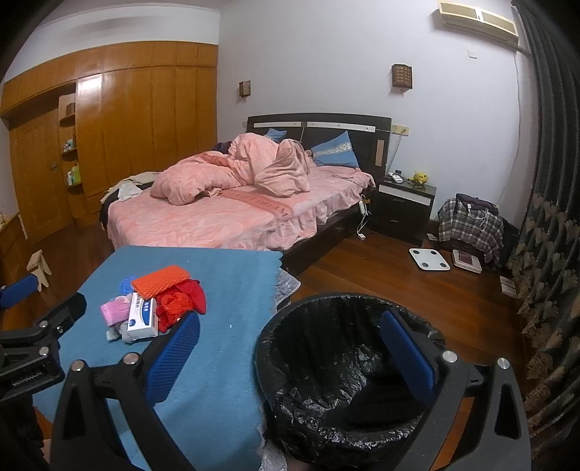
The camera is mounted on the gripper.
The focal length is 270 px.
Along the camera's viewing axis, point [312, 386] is 0.57 metres out.
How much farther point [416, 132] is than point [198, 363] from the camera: 1.74 metres.
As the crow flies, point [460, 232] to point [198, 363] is 2.42 metres.
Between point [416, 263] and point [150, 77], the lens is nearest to point [416, 263].
